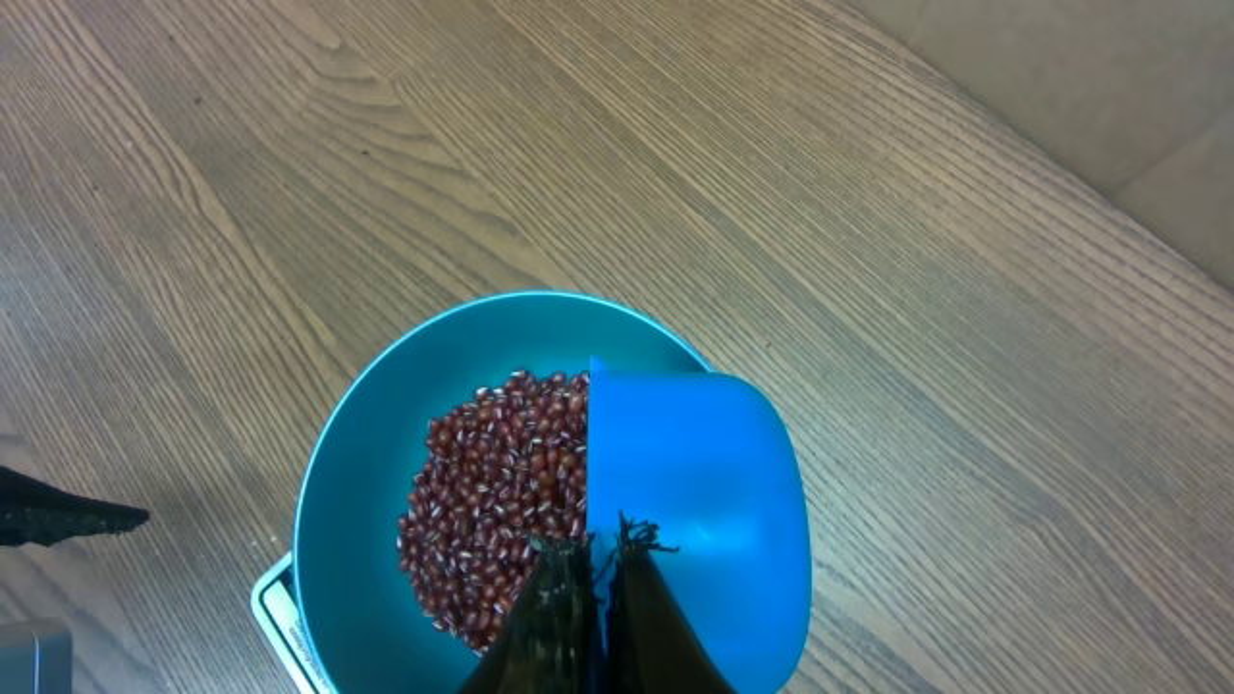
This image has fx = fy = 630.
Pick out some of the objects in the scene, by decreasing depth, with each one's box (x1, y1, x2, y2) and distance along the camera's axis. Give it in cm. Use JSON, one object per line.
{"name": "white kitchen scale", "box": [251, 553, 334, 694], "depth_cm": 29.5}
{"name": "teal bowl", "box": [293, 291, 710, 694], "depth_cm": 23.2}

